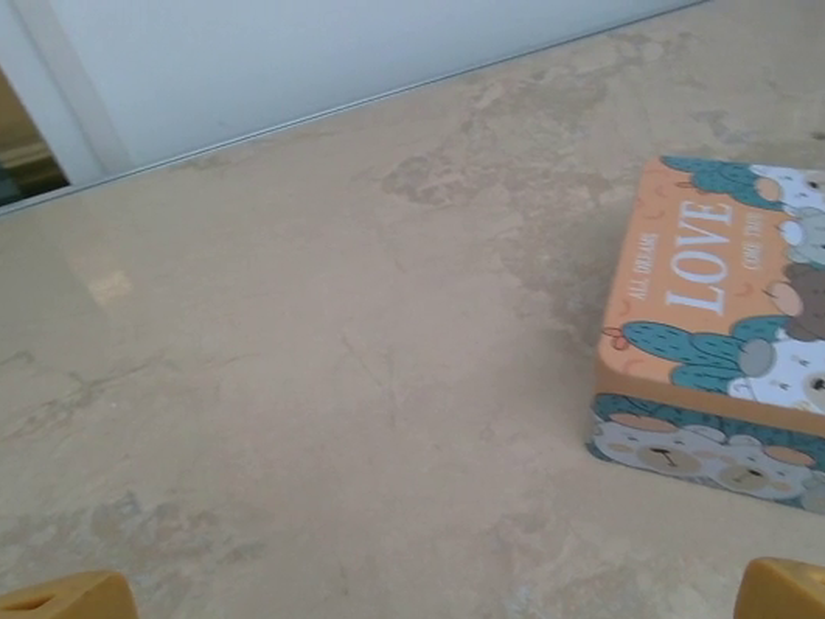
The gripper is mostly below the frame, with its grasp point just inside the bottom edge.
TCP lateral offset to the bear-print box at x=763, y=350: 14.2 cm right
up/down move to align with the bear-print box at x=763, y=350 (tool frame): 3.3 cm down
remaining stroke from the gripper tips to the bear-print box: 16.5 cm
